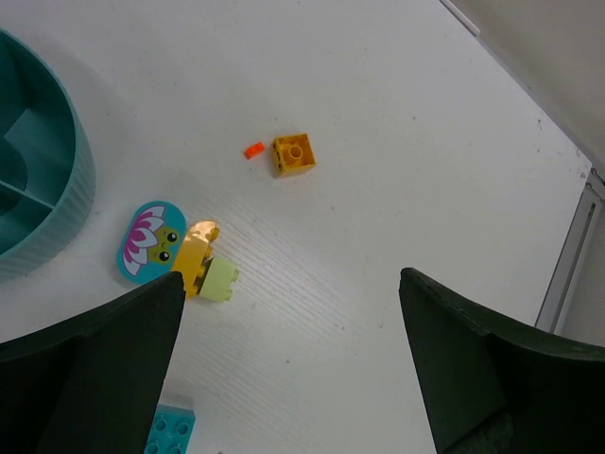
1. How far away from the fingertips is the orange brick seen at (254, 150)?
20.9 cm.
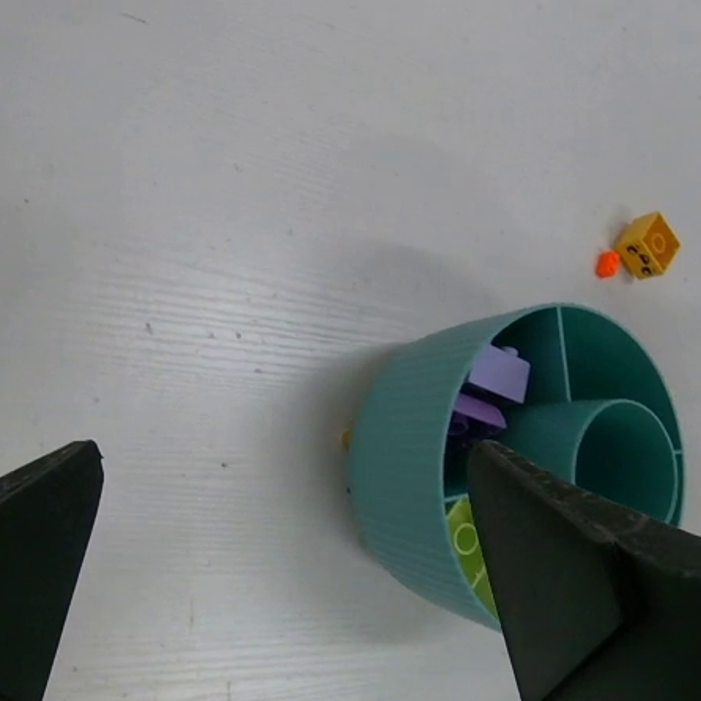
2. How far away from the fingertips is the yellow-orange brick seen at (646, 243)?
37.4 cm.
